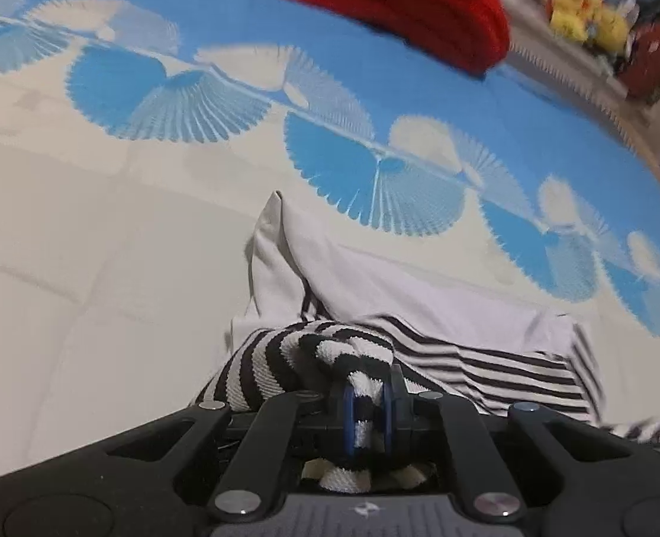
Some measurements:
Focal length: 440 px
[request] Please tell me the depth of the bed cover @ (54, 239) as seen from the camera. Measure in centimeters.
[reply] 32.5 centimeters
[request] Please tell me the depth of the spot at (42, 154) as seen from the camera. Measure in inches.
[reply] 14.3 inches
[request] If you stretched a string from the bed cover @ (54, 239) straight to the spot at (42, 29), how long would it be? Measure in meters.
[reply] 0.380 meters
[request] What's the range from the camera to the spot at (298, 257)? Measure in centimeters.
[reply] 39.8 centimeters
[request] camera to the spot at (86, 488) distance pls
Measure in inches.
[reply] 2.3 inches
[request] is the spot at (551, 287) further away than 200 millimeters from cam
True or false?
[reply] True
